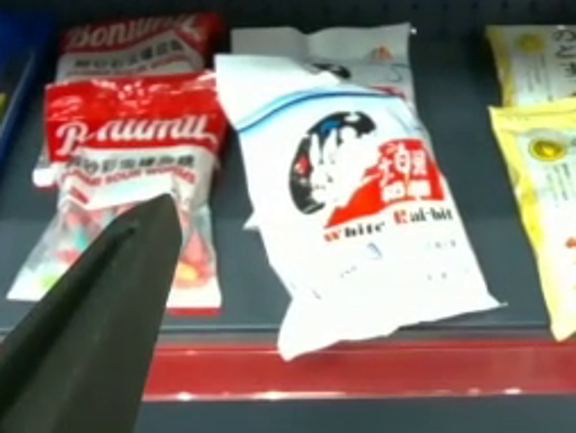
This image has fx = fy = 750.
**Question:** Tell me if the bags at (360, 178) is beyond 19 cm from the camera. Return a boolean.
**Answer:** True

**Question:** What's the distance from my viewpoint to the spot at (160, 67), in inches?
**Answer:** 22.7 in

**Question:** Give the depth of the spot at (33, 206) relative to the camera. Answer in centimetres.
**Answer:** 53.5 cm

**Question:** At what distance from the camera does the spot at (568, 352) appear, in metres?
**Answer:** 0.427 m

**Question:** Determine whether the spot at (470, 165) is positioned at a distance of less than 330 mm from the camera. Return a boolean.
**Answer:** False

